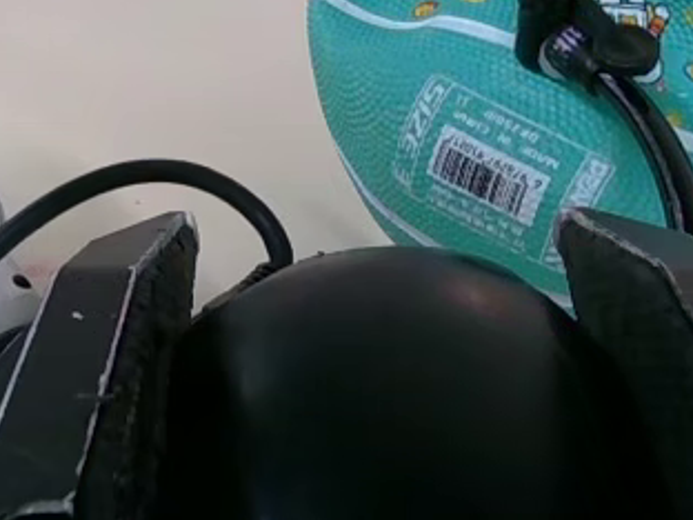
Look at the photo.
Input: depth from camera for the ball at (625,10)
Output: 22.2 cm
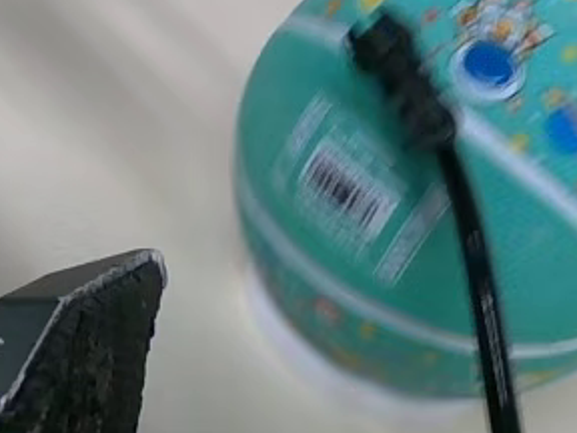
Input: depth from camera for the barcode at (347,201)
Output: 24.3 cm
